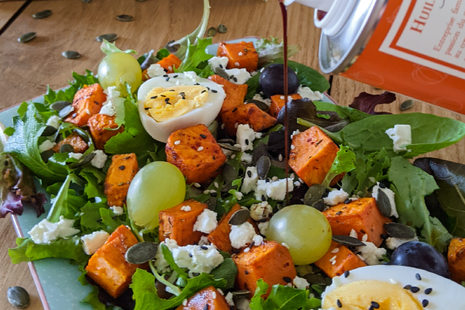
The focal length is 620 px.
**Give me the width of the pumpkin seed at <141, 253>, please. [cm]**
0.9 centimetres

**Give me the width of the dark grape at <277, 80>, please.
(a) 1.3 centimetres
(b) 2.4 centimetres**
(b)

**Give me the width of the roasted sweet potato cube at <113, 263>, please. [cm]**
2.2 centimetres

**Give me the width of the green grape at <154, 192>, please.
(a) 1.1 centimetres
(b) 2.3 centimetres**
(b)

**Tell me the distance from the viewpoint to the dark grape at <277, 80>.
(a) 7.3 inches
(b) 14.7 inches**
(b)

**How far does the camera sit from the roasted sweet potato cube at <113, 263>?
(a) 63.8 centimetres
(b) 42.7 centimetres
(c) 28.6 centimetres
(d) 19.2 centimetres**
(c)

